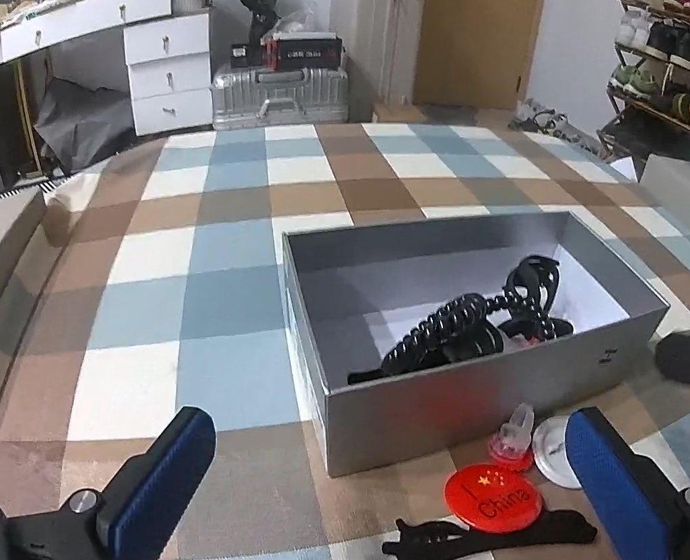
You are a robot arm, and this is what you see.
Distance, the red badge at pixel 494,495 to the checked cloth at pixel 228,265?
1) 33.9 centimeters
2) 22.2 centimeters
2
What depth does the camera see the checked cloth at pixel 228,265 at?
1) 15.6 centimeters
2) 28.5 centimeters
2
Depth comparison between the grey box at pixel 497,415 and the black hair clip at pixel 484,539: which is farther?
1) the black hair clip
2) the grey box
2
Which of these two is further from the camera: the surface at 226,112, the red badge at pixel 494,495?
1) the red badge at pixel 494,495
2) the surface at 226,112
2
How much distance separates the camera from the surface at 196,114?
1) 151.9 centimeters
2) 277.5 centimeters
1
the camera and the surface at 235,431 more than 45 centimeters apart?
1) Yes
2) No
2
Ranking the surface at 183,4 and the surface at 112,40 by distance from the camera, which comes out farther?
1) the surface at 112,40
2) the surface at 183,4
1
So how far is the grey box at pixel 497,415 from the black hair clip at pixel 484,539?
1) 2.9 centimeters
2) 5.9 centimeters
2
